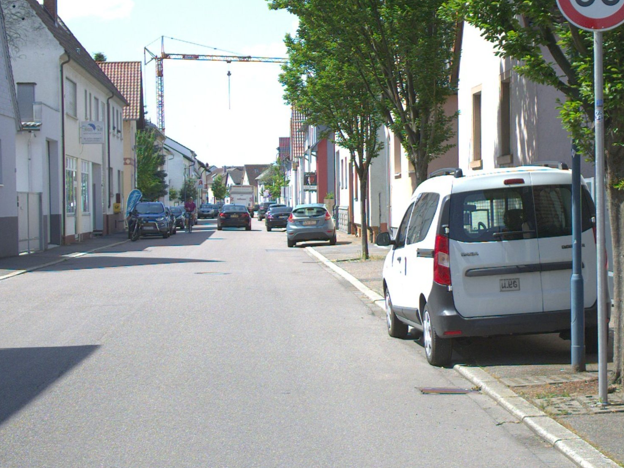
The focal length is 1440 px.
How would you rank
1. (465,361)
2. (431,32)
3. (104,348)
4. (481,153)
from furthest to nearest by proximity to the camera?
1. (481,153)
2. (431,32)
3. (104,348)
4. (465,361)

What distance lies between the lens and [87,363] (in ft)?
45.0

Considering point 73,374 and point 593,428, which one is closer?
point 593,428

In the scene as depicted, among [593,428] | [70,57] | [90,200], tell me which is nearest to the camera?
[593,428]

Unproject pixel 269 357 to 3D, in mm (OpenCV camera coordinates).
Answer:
(-416, 1203, 14190)

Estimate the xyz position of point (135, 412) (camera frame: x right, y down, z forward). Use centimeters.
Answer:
(-130, 130, 1064)

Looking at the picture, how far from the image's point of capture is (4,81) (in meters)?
39.0

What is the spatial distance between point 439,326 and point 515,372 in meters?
1.39

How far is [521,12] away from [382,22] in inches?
448

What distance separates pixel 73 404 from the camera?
35.7 ft

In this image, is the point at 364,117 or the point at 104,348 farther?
the point at 364,117

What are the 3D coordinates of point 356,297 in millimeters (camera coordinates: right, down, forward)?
(693, 992, 22677)

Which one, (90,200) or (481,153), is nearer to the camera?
(481,153)

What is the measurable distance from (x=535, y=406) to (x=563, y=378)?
1.57 meters

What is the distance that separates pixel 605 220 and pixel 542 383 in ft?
6.65

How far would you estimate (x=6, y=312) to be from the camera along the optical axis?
20.2 meters

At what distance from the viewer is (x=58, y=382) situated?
12.2 metres

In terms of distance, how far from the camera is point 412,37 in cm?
2215

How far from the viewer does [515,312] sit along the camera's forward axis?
12955 mm

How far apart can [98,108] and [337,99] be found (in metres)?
26.6

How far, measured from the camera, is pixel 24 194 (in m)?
41.6

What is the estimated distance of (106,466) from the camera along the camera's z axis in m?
8.40

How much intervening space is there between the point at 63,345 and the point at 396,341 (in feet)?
11.9
